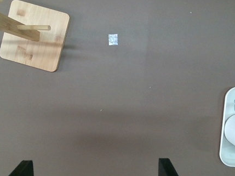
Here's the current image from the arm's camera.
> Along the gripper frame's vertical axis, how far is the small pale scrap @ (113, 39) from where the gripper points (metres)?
0.145 m up.
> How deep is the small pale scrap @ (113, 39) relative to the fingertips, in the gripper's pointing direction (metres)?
Approx. 0.418 m.
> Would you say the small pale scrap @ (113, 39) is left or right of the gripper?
Right.
